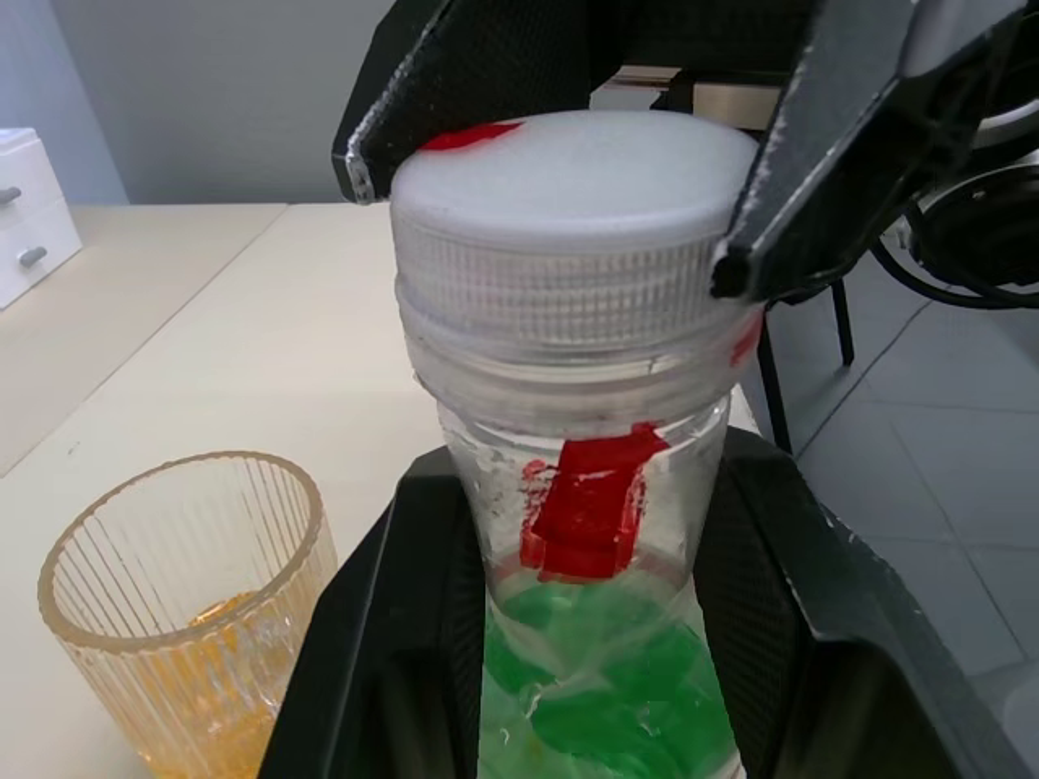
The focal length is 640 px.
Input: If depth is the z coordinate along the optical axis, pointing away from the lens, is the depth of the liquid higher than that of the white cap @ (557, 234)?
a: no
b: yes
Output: b
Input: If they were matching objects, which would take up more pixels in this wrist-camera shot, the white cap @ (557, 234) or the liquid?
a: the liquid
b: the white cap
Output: b
